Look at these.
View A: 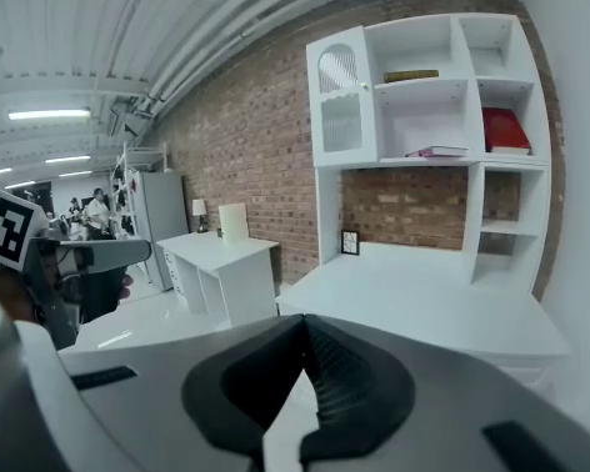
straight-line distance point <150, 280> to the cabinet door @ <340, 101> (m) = 3.2
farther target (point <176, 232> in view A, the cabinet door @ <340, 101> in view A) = point <176, 232> in view A
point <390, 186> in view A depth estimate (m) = 1.0
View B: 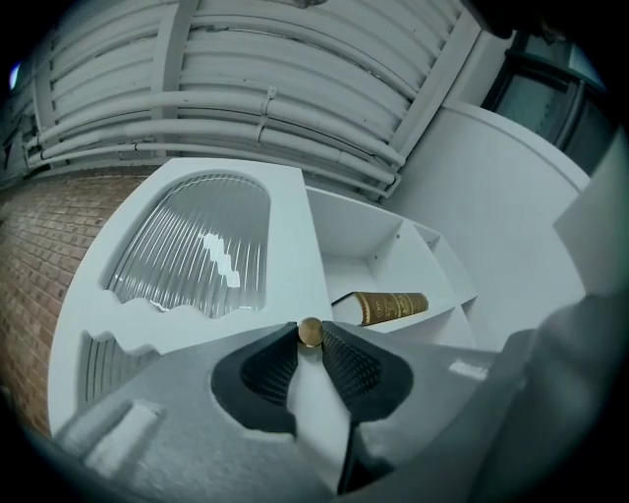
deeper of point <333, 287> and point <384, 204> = point <384, 204>
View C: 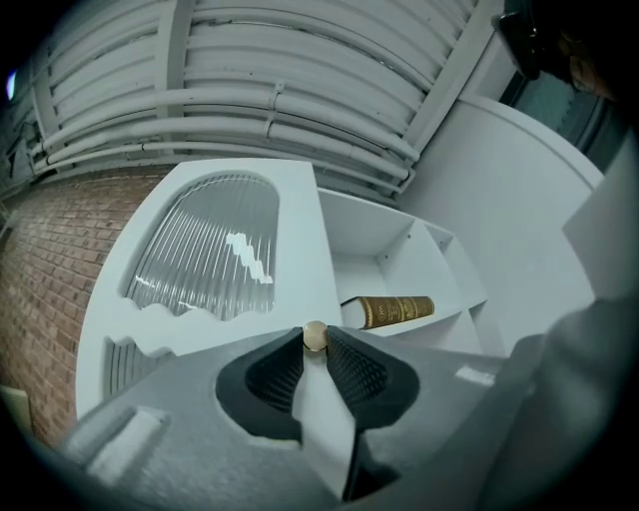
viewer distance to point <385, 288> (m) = 0.6
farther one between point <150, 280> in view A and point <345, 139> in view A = point <150, 280> in view A
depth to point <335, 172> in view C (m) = 1.1
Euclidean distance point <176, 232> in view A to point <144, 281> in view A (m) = 1.1
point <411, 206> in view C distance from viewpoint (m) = 1.1
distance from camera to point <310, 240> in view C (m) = 0.2
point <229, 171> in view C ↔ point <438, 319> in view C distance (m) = 0.5
